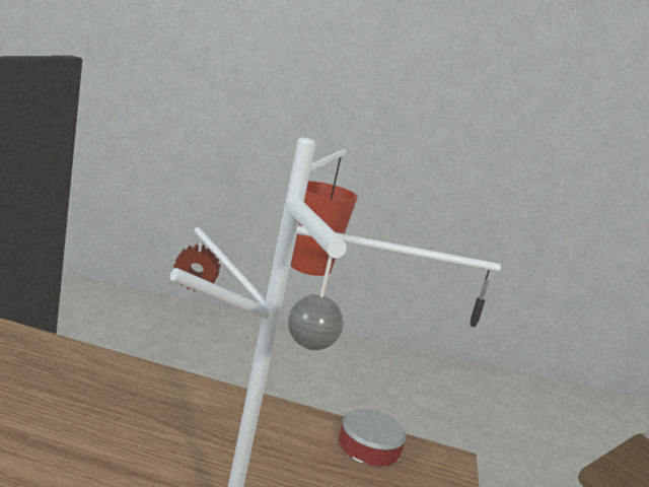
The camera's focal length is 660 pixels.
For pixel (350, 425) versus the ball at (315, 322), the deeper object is pixel (350, 425).
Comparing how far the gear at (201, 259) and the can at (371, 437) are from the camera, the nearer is the gear.
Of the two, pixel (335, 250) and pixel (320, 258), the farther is pixel (320, 258).
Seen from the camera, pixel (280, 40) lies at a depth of 2810 mm.
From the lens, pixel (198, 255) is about 624 mm away.
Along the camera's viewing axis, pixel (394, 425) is 874 mm out.
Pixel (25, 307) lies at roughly 1759 mm from the camera.
